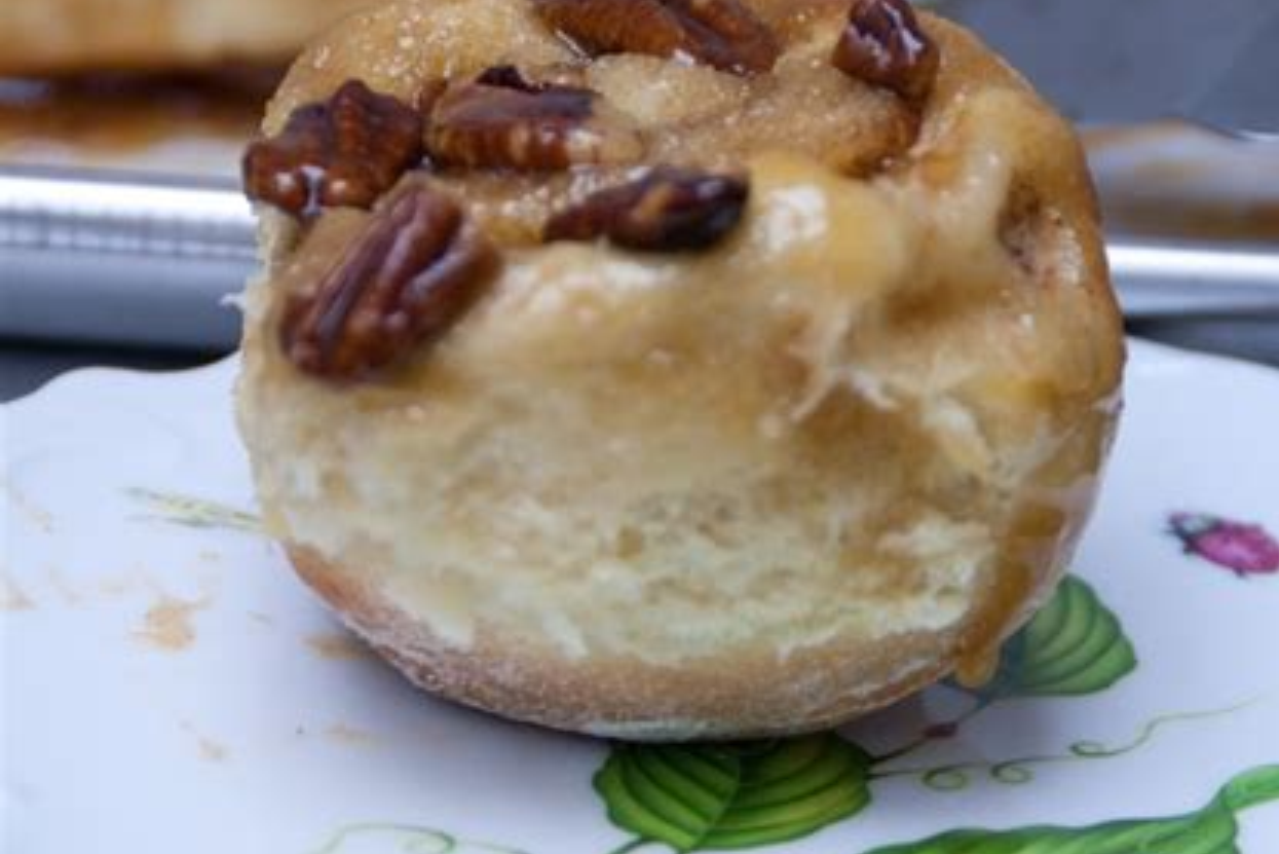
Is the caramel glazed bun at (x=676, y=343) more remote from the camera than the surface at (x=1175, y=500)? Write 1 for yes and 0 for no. 0
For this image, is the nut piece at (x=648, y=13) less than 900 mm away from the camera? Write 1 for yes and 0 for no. 1
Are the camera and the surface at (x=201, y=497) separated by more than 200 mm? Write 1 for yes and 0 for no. 1
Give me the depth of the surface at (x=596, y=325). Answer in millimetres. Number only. 334
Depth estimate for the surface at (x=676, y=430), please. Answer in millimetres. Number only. 335
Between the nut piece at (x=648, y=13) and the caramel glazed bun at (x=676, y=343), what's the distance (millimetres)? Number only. 45
